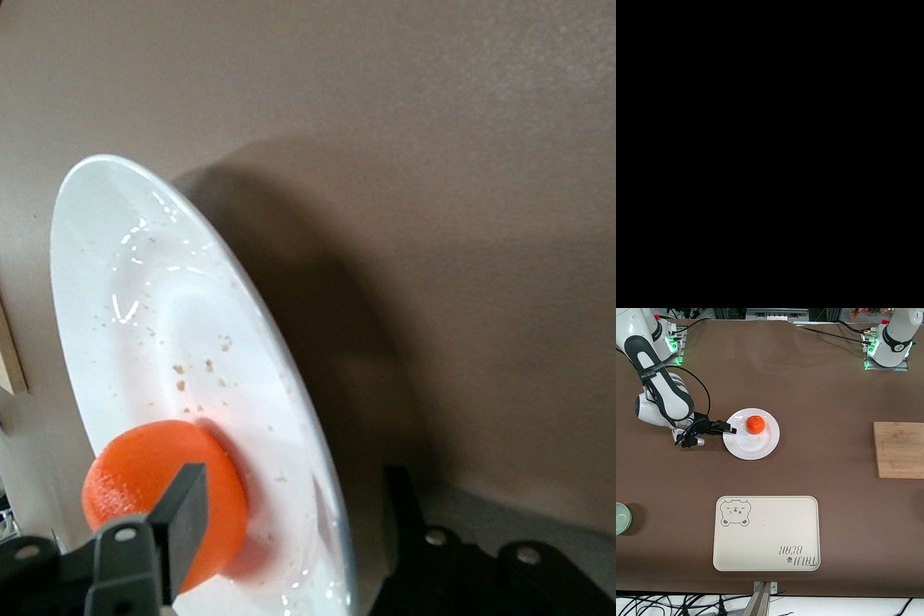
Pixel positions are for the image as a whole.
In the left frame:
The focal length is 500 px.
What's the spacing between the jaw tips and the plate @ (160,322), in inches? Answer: About 4.6in straight-line.
